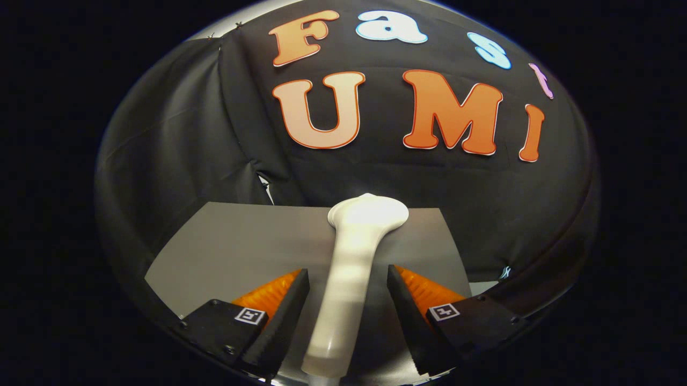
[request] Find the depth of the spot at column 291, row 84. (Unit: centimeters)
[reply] Estimated at 47 centimeters.
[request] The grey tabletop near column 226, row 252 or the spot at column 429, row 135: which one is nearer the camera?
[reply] Going with the grey tabletop near column 226, row 252.
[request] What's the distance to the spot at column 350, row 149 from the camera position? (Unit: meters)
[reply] The depth is 0.59 meters.
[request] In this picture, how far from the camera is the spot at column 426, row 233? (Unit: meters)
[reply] About 0.22 meters from the camera.
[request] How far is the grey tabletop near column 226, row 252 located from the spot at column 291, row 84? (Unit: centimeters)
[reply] The distance is about 62 centimeters.
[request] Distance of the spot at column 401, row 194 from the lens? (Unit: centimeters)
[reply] Roughly 64 centimeters.
